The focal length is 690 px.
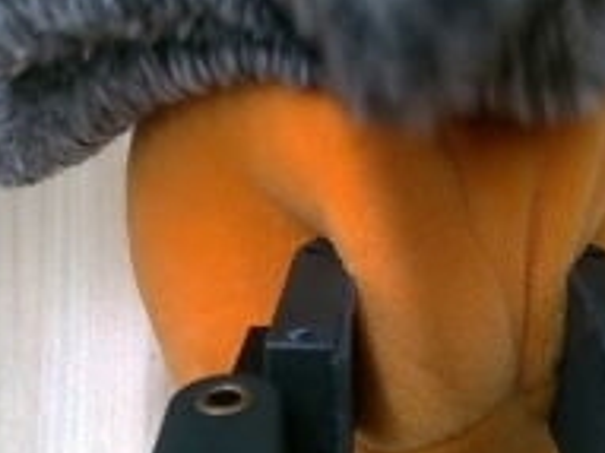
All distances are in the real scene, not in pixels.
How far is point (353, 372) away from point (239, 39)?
4.4cm

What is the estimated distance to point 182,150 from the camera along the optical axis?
0.094 m

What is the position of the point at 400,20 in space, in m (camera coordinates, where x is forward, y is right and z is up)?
(0.073, 0.011, 0.022)

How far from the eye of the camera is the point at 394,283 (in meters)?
0.079

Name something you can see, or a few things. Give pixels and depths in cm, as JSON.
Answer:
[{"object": "orange plush ball", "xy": [407, 334], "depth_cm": 8.0}]

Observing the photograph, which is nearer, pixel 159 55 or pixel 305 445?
pixel 305 445

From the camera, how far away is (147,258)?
0.359 feet

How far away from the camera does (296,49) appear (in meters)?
0.086

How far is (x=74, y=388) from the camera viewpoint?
20.0 cm

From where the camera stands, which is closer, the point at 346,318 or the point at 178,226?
the point at 346,318

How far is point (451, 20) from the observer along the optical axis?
0.073 metres

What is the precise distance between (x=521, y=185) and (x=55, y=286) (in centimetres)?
17.7

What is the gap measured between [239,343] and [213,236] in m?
0.017

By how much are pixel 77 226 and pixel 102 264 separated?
0.019 metres

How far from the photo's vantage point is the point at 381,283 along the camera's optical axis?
8.0 cm

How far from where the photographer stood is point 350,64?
0.078m

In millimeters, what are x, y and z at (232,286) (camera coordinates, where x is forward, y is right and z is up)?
(99, -10, -9)
